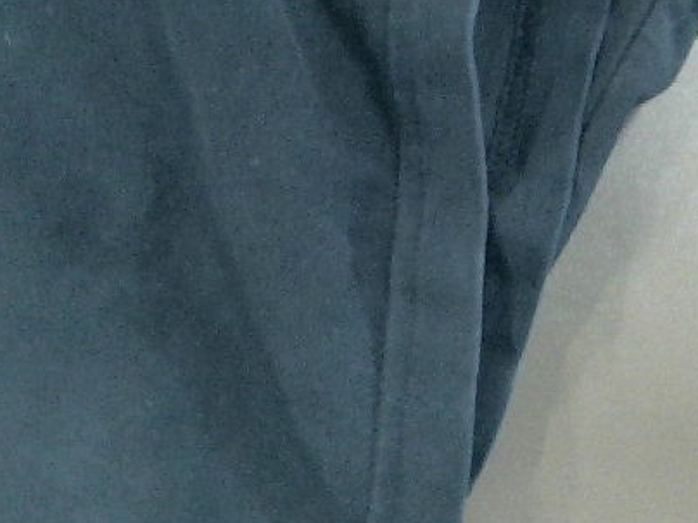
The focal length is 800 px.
**Say the depth of the surface at <254, 316>.**
7.3 in.

**From this vantage point, how far off is the surface at <315, 31>?**
7.4 in.

**At what distance from the camera does the surface at <208, 245> appear?**
7.4 in.

**How far from the surface at <448, 209> is the surface at <254, 316>?**
2.0 in.

